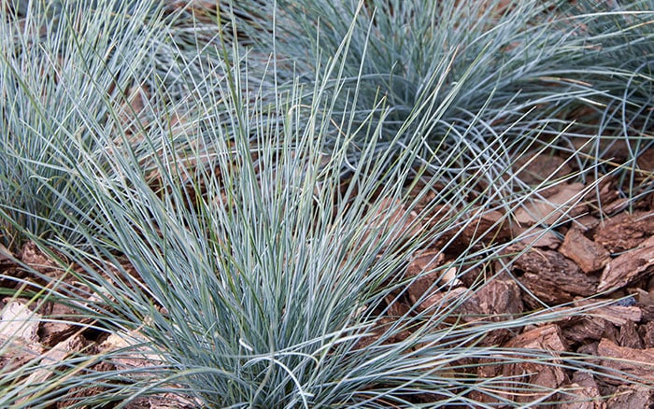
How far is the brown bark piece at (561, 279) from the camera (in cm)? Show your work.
Opposite edges: (523, 253), (588, 296)
Physical span: about 5.7 cm
Span in pixels = sqrt((588 - 523)^2 + (296 - 253)^2) = 78 px
Focal length: about 1650 px
Depth = focal length * physical span / span in pixels = 1650 * 5.7 / 78 = 120.6 cm
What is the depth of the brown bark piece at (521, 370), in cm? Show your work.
Opposite edges: (471, 398), (564, 345)
Physical span: about 7.3 cm
Span in pixels = sqrt((564 - 471)^2 + (398 - 345)^2) = 107 px
Depth = focal length * physical span / span in pixels = 1650 * 7.3 / 107 = 112.6 cm
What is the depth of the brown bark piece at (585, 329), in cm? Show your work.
Opposite edges: (562, 333), (614, 326)
Physical span: about 3.7 cm
Span in pixels = sqrt((614 - 562)^2 + (333 - 326)^2) = 52 px
Depth = focal length * physical span / span in pixels = 1650 * 3.7 / 52 = 117.4 cm
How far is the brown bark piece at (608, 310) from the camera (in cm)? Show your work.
Opposite edges: (575, 300), (641, 320)
Physical span: about 4.8 cm
Span in pixels = sqrt((641 - 575)^2 + (320 - 300)^2) = 69 px
Depth = focal length * physical span / span in pixels = 1650 * 4.8 / 69 = 114.8 cm
